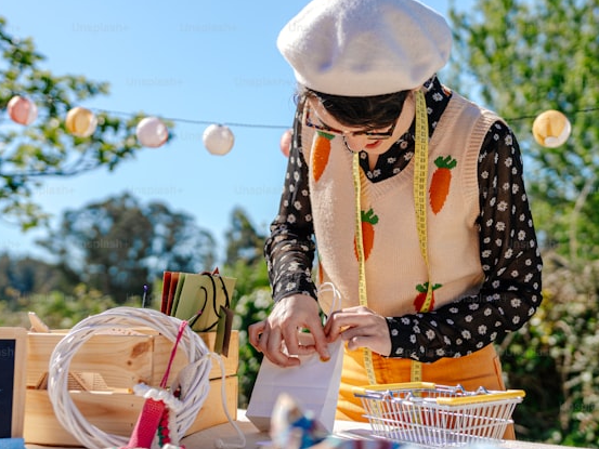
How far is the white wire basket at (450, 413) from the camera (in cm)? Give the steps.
Edge pixels: (355, 394), (515, 408)
Physical size: about 31.8 cm
Size in pixels = sqrt((515 - 355)^2 + (408 - 394)^2) = 161 px
Focal length: about 760 px
Distance = focal length * physical size / size in pixels = 760 * 31.8 / 161 = 150.1 cm
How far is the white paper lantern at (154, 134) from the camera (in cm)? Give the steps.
Edge pixels: (135, 133), (169, 133)
Physical size: about 18.3 cm
Size in pixels = 169 - 135 = 34 px
Distance = focal length * physical size / size in pixels = 760 * 18.3 / 34 = 409.1 cm
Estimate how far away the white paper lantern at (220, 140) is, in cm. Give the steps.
Edge pixels: (202, 139), (234, 139)
Physical size: about 17.6 cm
Size in pixels = 234 - 202 = 32 px
Distance = focal length * physical size / size in pixels = 760 * 17.6 / 32 = 418.0 cm
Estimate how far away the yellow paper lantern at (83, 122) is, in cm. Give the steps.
Edge pixels: (64, 122), (97, 122)
Physical size: about 17.5 cm
Size in pixels = 97 - 64 = 33 px
Distance = focal length * physical size / size in pixels = 760 * 17.5 / 33 = 403.0 cm
